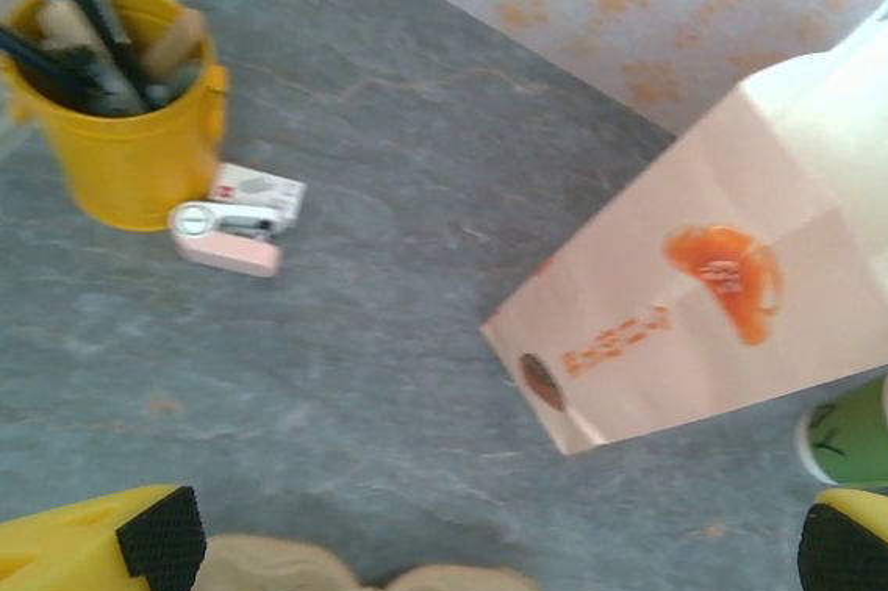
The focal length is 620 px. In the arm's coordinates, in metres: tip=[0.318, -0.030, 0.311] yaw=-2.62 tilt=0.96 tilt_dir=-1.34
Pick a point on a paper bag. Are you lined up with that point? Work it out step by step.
Paper bag: at (810, 233)
Where the gripper would land, going straight down: (319, 566)
Gap right in the picture ≈ 0.136 m
Gap up in the picture ≈ 0.103 m
Picture right, in the arm's axes = (cos(yaw), sin(yaw)) = (cos(-2.62), sin(-2.62)) = (-0.867, -0.498)
Picture up, in the arm's axes = (-sin(yaw), cos(yaw)) = (0.498, -0.867)
Move = gap right × picture right + gap up × picture up = 0.136 × (-0.867, -0.498) + 0.103 × (0.498, -0.867) = (-0.067, -0.157) m
New position = tip + move = (0.318, -0.030) + (-0.067, -0.157) = (0.251, -0.187) m
Length of the move = √((-0.067)² + (-0.157)²) = 0.171 m
Lined up (within 0.02 m)? 0.171 ≥ 0.02, so no
